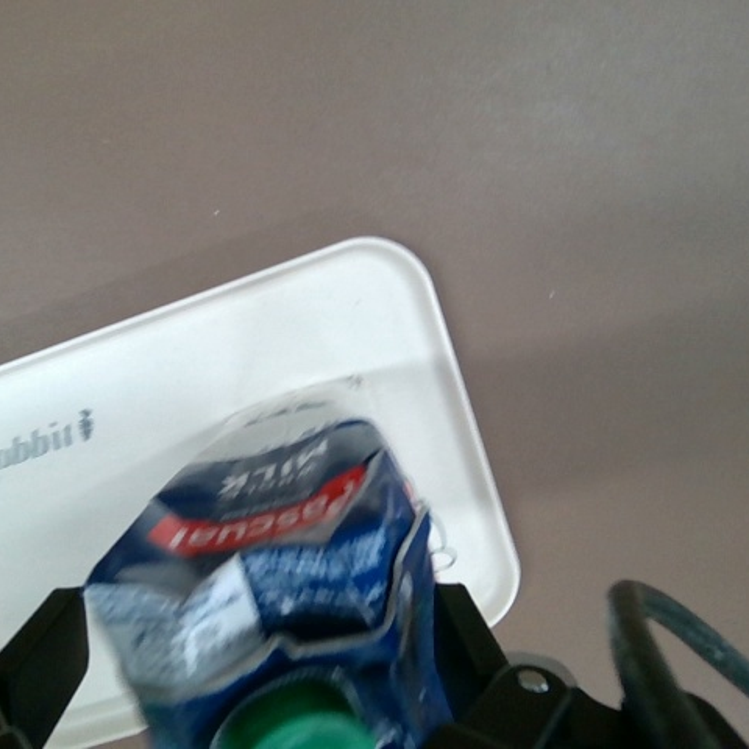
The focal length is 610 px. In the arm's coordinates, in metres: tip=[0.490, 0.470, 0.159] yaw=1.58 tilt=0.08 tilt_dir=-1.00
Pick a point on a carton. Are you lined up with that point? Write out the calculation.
Carton: at (258, 648)
Going straight down, the gripper lands at: (260, 596)
Error right in the picture ~ 0.005 m
Error up in the picture ~ 0.015 m (measured in the arm's xy plane; from this camera angle, the point appears below the landing spot)
Picture right, in the arm's axes = (cos(yaw), sin(yaw)) = (cos(1.58), sin(1.58)) = (-0.009, 1.000)
Picture up, in the arm's axes = (-sin(yaw), cos(yaw)) = (-1.000, -0.009)
Move = error right * picture right + error up * picture up = 0.005 * (-0.009, 1.000) + 0.015 * (-1.000, -0.009) = (-0.015, 0.005) m
Goal = tip + move = (0.490, 0.470) + (-0.015, 0.005) = (0.475, 0.475) m
Length of the move = sqrt((-0.015)**2 + 0.005**2) = 0.016 m
Lined up (within 0.02 m)? 0.016 < 0.02, so yes
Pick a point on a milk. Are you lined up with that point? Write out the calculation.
Milk: at (280, 560)
Going straight down, the gripper lands at: (260, 596)
Error right in the picture ~ 0.009 m
Error up in the picture ~ 0.031 m
Picture right, in the arm's axes = (cos(yaw), sin(yaw)) = (cos(1.58), sin(1.58)) = (-0.009, 1.000)
Picture up, in the arm's axes = (-sin(yaw), cos(yaw)) = (-1.000, -0.009)
Move = error right * picture right + error up * picture up = 0.009 * (-0.009, 1.000) + 0.031 * (-1.000, -0.009) = (-0.031, 0.009) m
Goal = tip + move = (0.490, 0.470) + (-0.031, 0.009) = (0.459, 0.479) m
Length of the move = sqrt((-0.031)**2 + 0.009**2) = 0.032 m
Lined up (within 0.02 m)? 0.032 >= 0.02, so no
